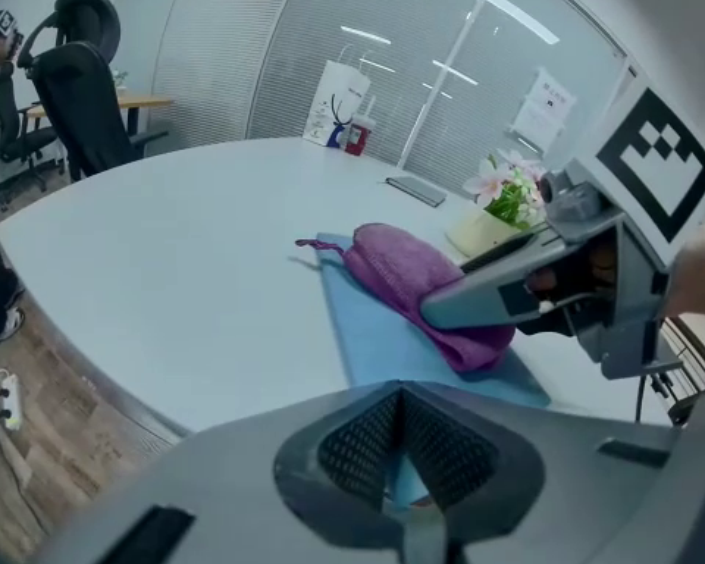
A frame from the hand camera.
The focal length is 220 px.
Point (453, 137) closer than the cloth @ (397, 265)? Nope.
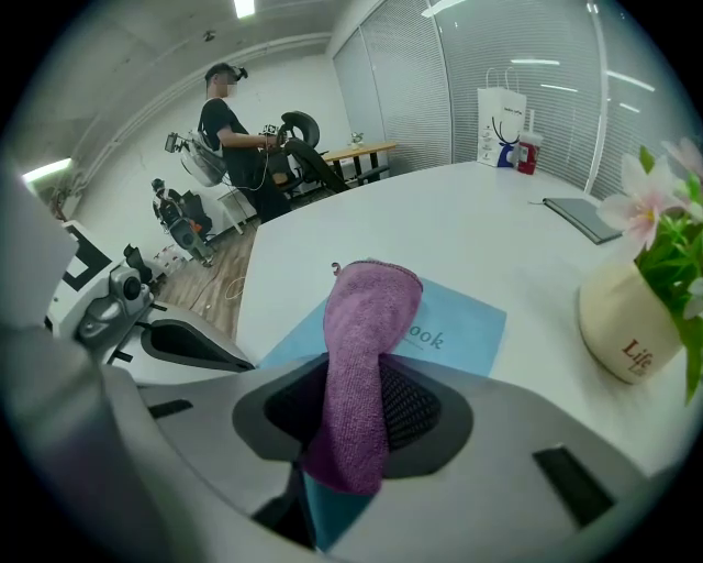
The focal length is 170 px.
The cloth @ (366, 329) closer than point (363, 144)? Yep.
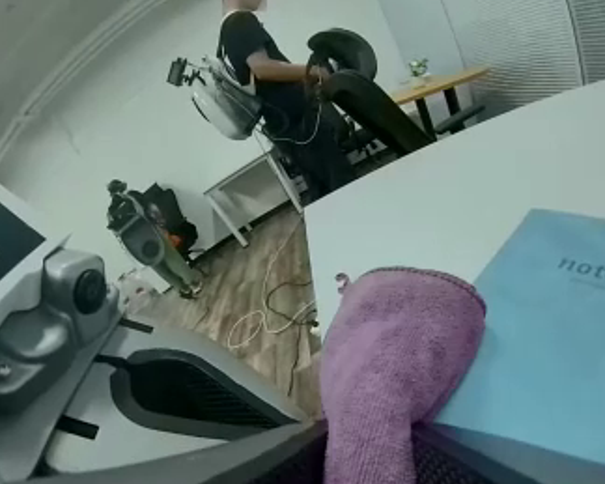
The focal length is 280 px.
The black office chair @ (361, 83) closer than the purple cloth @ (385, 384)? Nope.
